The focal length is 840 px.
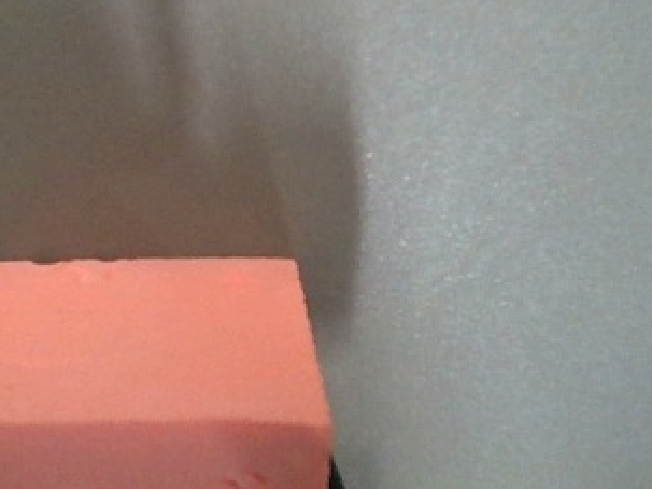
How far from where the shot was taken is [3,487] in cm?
10.9

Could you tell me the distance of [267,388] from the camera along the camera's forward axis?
0.388 ft

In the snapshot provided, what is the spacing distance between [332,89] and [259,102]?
1.4 centimetres

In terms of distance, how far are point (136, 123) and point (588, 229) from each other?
0.09 meters

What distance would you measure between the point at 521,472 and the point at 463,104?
83 millimetres

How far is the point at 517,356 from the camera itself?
18.1 cm

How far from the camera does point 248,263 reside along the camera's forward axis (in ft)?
0.52

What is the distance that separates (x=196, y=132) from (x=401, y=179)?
0.132 feet

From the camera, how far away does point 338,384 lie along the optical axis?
0.587 feet

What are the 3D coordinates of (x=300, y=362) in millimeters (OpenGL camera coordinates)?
(-4, -17, -126)

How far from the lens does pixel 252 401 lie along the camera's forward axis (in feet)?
0.38

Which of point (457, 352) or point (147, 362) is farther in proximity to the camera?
point (457, 352)

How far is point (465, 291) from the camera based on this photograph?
0.571ft

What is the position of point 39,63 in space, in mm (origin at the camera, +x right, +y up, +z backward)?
(-53, 33, -147)

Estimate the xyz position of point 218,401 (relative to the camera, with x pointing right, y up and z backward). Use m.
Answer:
(-0.015, -0.021, -0.114)

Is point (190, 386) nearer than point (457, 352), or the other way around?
point (190, 386)

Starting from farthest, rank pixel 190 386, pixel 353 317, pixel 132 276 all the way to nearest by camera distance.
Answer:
pixel 353 317, pixel 132 276, pixel 190 386

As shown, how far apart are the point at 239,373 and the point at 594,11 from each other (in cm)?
9.2

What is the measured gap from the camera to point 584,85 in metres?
0.16

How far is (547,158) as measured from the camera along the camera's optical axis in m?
0.17

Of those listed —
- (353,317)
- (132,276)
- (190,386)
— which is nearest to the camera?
(190,386)

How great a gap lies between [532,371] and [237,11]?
95 millimetres
